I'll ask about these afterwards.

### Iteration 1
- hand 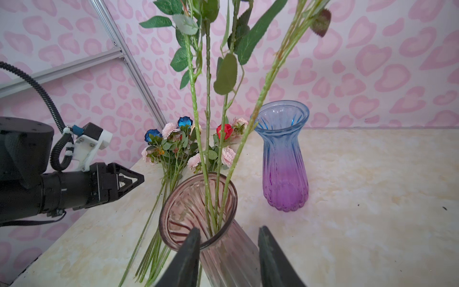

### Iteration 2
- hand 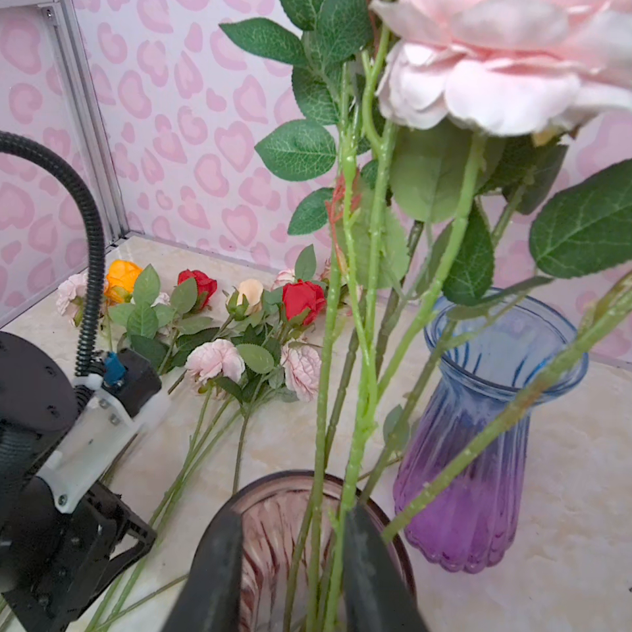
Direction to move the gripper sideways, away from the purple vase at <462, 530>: left.
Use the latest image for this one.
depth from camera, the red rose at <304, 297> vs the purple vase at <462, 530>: farther
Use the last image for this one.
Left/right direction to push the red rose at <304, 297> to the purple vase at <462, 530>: right.
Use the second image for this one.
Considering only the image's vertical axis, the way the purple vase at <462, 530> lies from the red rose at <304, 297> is down.
